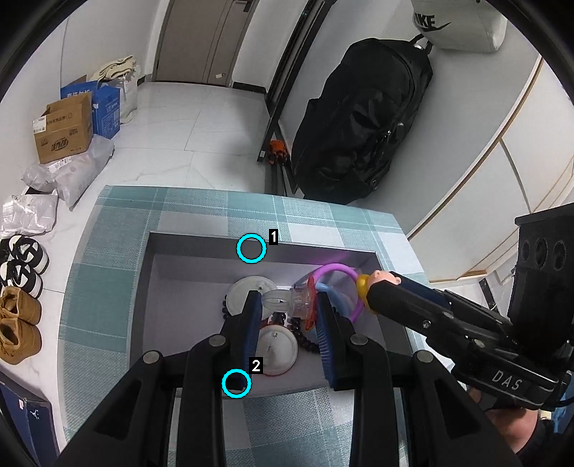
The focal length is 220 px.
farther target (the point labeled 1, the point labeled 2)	The point labeled 1
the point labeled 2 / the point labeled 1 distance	10 centimeters
